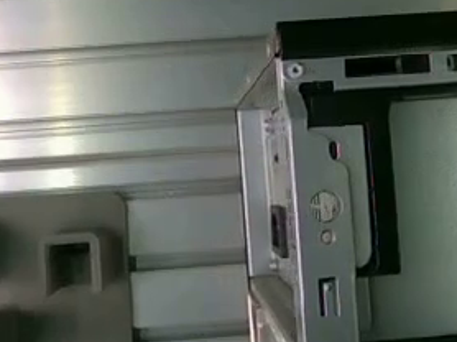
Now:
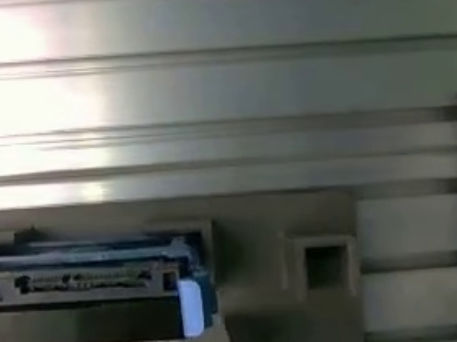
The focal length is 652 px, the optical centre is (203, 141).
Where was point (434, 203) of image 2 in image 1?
[207, 202]
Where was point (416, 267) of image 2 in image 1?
[189, 265]
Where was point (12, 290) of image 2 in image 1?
out of view
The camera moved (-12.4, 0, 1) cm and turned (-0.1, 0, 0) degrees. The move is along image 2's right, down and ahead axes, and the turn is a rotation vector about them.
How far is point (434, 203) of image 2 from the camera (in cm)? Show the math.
Same point in image 1: (207, 202)
Lens distortion: small
Corrected for the turn = (207, 202) rotated by (0.1, 0, 0) degrees = (207, 201)
Parallax in x = 207 - 434 = -227 px
Pixels from centre = 207 - 203 = 4 px
Depth = (focal length * move right - pixels from centre * move ahead) / parallax = (652 * (-12.4) - 4 * 1) / (-227) = (-8084.8 - 4) / (-227) = -8088.8 / (-227) = 35.6 cm
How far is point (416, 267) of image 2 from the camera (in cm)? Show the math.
Same point in image 1: (189, 265)
Lens distortion: small
Corrected for the turn = (189, 265) rotated by (0.1, 0, 0) degrees = (189, 264)
Parallax in x = 189 - 416 = -227 px
Pixels from centre = 189 - 203 = -14 px
Depth = (focal length * move right - pixels from centre * move ahead) / parallax = (652 * (-12.4) - (-14) * 1) / (-227) = (-8084.8 - (-14)) / (-227) = -8070.8 / (-227) = 35.6 cm
